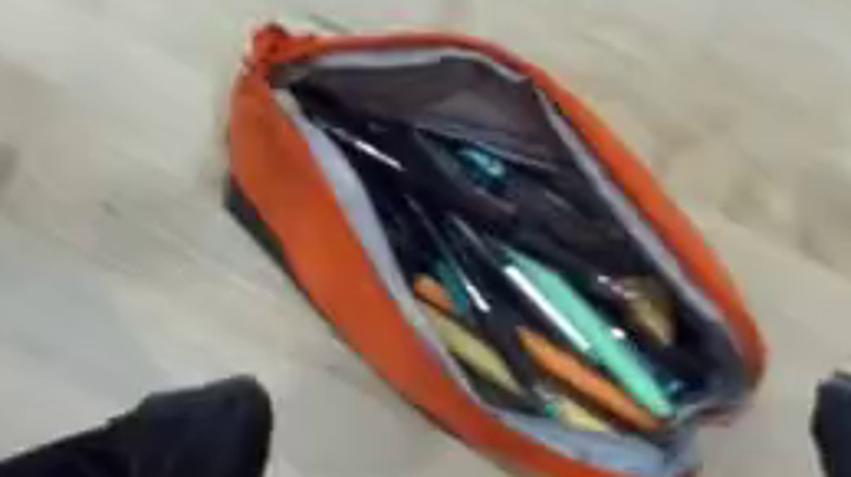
the bag located at [491, 258] width (cm) = 12.6
the bag located at [491, 258] distance to camera (cm) = 45.7
length of the bag located at [491, 258] (cm) = 22.1
